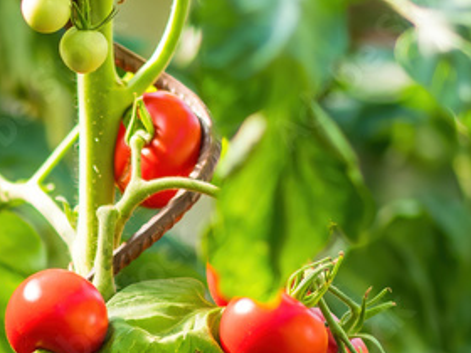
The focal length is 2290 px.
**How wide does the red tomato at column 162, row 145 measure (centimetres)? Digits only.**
4.1

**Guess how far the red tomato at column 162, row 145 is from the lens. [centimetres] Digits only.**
83.1

